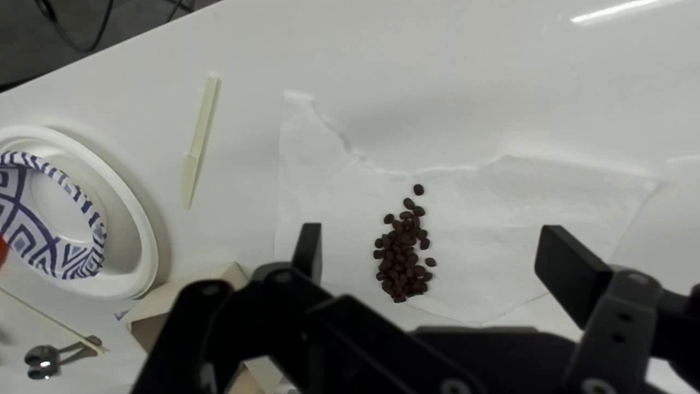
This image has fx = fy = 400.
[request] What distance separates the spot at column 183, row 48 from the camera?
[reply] 33.5 cm
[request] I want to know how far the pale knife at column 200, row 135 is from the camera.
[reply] 37.0 cm
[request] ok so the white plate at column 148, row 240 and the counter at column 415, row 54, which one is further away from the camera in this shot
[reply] The white plate
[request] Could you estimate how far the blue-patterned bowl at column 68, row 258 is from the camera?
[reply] 47.1 cm
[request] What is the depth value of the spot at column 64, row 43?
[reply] 136.8 cm
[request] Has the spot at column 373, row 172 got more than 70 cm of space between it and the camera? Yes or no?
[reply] No
